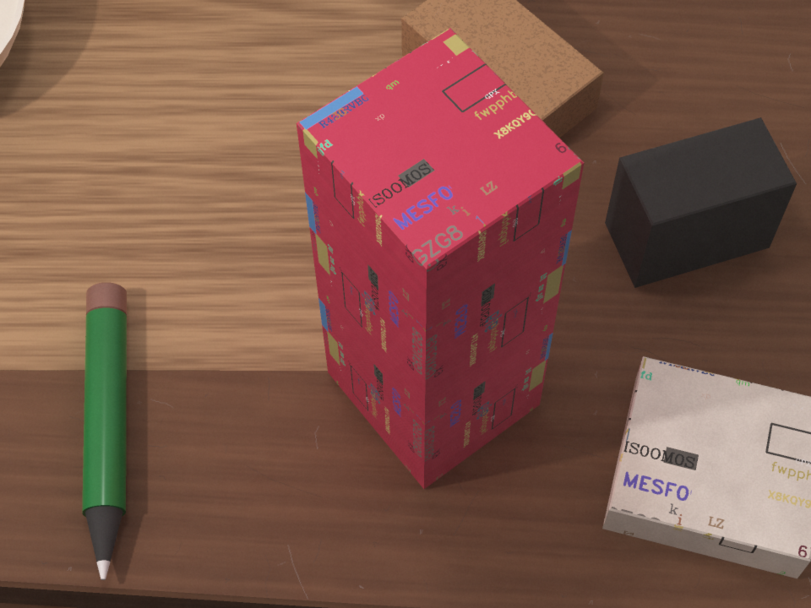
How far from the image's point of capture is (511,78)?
70.4 centimetres

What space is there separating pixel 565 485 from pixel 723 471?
69 millimetres

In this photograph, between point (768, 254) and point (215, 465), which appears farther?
point (768, 254)

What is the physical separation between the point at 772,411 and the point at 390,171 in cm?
23.8

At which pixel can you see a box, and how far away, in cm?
[715,468], 61.5 cm

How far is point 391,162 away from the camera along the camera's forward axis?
481 mm

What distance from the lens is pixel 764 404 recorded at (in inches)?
24.75

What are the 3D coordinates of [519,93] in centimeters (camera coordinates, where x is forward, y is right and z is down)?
(70.0, 5.5, -10.2)

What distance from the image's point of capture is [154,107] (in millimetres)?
735

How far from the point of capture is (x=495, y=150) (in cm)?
48.3

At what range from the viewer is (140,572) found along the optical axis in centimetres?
62.1

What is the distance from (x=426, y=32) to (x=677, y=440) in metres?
0.24

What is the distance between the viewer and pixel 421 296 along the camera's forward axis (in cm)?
48.3

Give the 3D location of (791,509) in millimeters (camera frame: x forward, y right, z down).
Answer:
(606, 162, 86)

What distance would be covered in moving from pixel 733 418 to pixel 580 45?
0.23 meters

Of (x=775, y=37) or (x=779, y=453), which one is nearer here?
(x=779, y=453)

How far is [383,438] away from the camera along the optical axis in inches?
25.49

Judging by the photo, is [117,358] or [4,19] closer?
[117,358]
